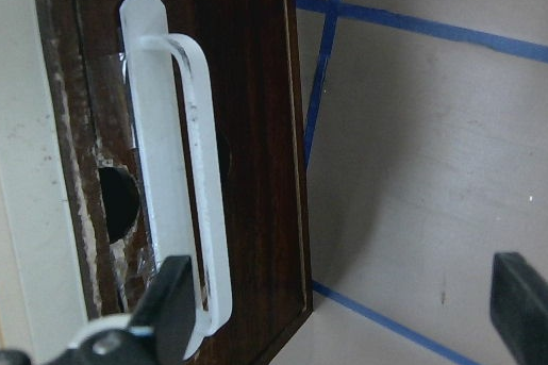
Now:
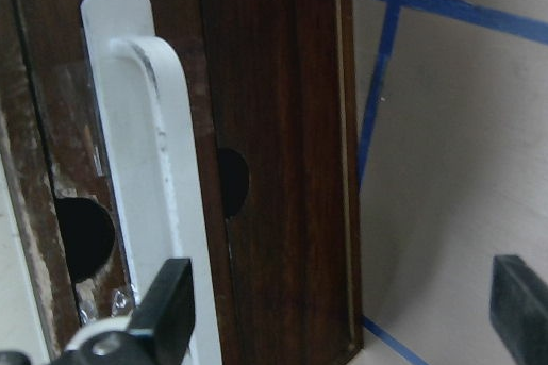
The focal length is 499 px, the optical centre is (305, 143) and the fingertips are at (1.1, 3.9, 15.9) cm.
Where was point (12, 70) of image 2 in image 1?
[72, 59]
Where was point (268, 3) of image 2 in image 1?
[240, 13]
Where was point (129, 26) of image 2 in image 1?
[153, 26]
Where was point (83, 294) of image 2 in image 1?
[116, 253]
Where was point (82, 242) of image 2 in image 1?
[115, 206]
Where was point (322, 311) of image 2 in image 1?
[283, 276]
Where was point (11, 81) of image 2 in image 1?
[71, 67]
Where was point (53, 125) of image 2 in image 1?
[99, 104]
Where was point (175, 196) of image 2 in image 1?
[201, 159]
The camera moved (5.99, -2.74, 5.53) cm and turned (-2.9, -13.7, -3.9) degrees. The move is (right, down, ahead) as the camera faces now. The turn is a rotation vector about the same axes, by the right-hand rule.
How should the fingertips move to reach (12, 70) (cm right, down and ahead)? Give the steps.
Match in image 1: (72, 59)
Lens distortion: small
Without the rotation = (72, 59) rotated by (2.9, 13.7, 3.9) degrees = (210, 29)
Disparity in x = 210 - 12 = 198 px
Pixels from centre = 210 - 305 = -95 px
Depth = (focal length * move right - pixels from centre * move ahead) / disparity = (499 * 5.99 - (-95) * 5.53) / 198 = (2989.01 - (-525.35)) / 198 = 3514.36 / 198 = 17.7 cm
Right of the camera = (x - centre x) * depth / focal length = (12 - 305) * 17.7 / 499 = -10.4 cm
Down from the camera = (y - centre y) * depth / focal length = (70 - 143) * 17.7 / 499 = -2.6 cm
From the fingertips = (right, down, depth) - fingertips = (-10.4, -2.6, 17.7) - (1.1, 3.9, 15.9) = (-11.5, -6.5, 1.8) cm
Is that point where the fingertips would close? no
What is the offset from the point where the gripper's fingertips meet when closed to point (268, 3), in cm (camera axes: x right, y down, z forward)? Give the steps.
Match in image 1: (240, 13)
Lens distortion: small
Without the rotation = (240, 13) rotated by (2.9, 13.7, 3.9) degrees = (370, -14)
Disparity in x = 370 - 268 = 102 px
Pixels from centre = 370 - 305 = 65 px
Depth = (focal length * move right - pixels from centre * move ahead) / disparity = (499 * 5.99 - 65 * 5.53) / 102 = (2989.01 - 359.45) / 102 = 2629.56 / 102 = 25.8 cm
Right of the camera = (x - centre x) * depth / focal length = (268 - 305) * 25.8 / 499 = -1.9 cm
Down from the camera = (y - centre y) * depth / focal length = (3 - 143) * 25.8 / 499 = -7.2 cm
From the fingertips = (right, down, depth) - fingertips = (-1.9, -7.2, 25.8) - (1.1, 3.9, 15.9) = (-3.0, -11.1, 9.9) cm
Is that point where the fingertips would close? no
